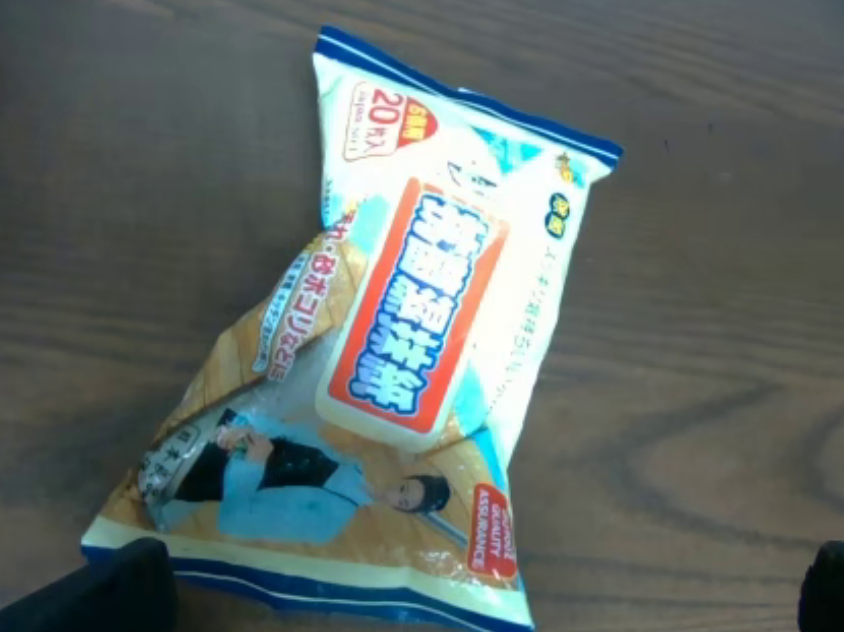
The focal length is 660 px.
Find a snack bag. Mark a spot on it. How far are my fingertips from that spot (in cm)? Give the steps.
Where the fingertips would meet: pixel (478, 577), depth ≈ 9.5 cm
Snack bag: pixel (314, 488), depth ≈ 20.3 cm
Ahead = object depth - fingertip depth = 20.3 - 9.5 = 10.8 cm
Right of the fingertips ≈ -5.2 cm
Down from the fingertips ≈ 1.1 cm
Distance = √(ahead² + right² + down²) = √(10.8² + (-5.2)² + 1.1²) = 12.0 cm
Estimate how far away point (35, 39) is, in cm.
28.0
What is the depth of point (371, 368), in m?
0.222
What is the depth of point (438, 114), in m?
0.248
